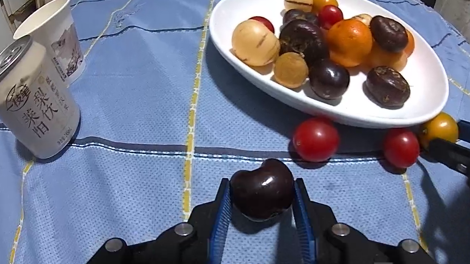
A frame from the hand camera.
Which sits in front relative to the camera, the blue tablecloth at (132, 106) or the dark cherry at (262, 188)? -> The nearer one is the dark cherry.
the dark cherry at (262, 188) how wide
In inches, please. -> Close to 1.2 in.
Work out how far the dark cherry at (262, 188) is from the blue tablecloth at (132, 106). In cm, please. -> Looks like 13.6 cm.
